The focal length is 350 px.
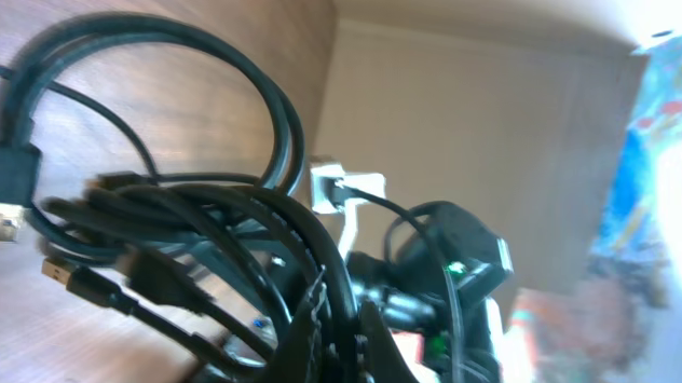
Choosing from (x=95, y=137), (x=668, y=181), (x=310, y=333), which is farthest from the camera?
(x=668, y=181)

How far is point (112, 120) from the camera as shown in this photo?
0.303 meters

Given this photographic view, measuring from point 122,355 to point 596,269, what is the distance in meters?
2.698

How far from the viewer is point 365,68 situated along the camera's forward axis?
0.968m

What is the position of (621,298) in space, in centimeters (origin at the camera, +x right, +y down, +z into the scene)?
(181.1, 69.2, 224.0)

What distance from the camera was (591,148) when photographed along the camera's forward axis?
895 millimetres

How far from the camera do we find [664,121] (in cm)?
214.2

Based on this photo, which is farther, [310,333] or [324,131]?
[324,131]

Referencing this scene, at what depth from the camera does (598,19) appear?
0.735 meters

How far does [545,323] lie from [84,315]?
2.702 m

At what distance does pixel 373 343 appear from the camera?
0.224ft

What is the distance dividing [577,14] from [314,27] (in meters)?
0.557

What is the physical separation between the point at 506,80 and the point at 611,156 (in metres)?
0.330

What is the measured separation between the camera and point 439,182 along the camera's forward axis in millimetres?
968

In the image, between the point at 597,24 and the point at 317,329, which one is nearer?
the point at 317,329

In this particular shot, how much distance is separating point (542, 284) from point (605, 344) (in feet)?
6.286

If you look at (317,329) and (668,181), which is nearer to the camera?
(317,329)

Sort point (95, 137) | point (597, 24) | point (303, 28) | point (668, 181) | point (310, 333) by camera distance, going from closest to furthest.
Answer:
point (310, 333) → point (95, 137) → point (303, 28) → point (597, 24) → point (668, 181)

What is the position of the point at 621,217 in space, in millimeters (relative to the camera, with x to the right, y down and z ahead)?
(1792, 166, 2219)

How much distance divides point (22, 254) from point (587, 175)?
1.095 metres

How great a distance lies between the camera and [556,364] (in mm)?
2339

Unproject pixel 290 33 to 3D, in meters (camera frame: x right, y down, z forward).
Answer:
(-0.092, -0.289, 0.641)

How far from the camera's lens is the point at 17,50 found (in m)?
0.222
